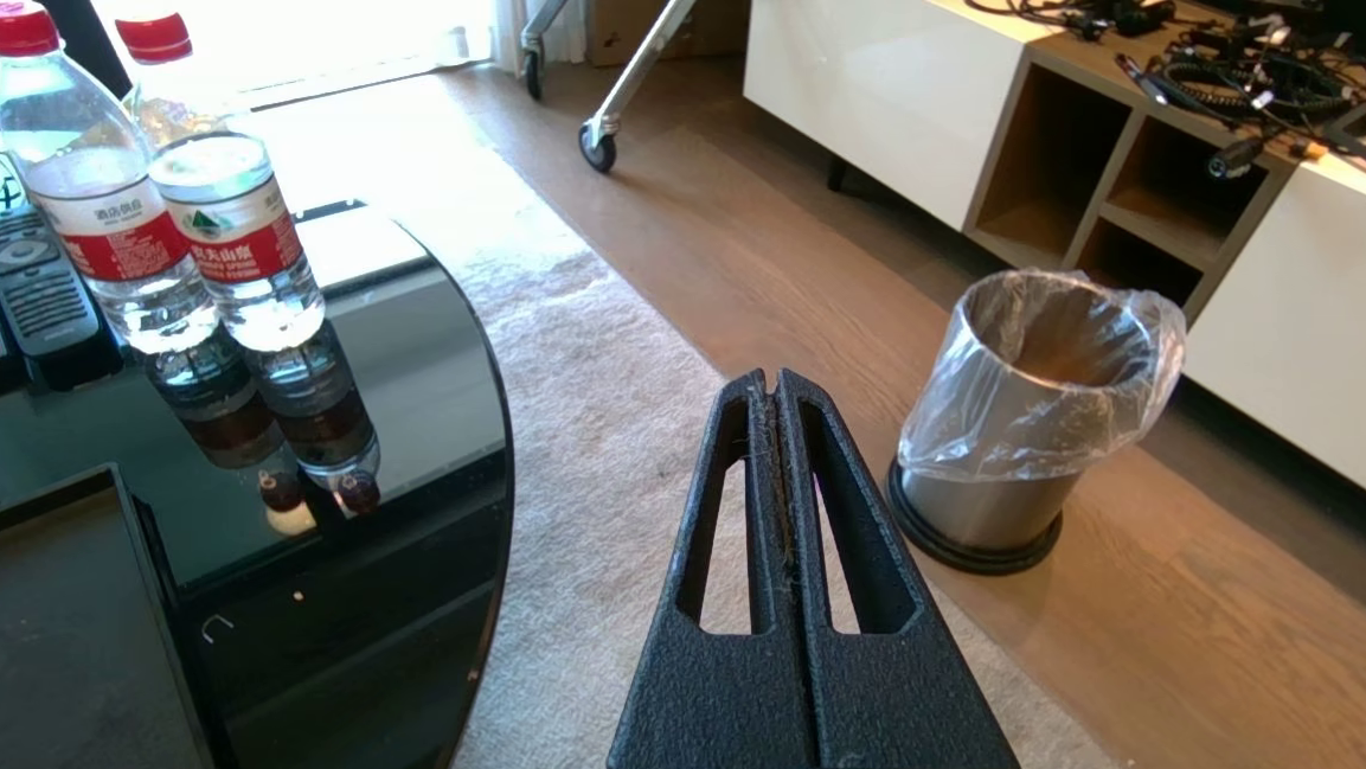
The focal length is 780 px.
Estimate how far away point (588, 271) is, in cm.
132.1
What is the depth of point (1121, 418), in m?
0.726
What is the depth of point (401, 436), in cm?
47.2
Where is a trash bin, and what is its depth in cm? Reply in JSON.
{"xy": [1059, 363], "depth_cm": 88.7}
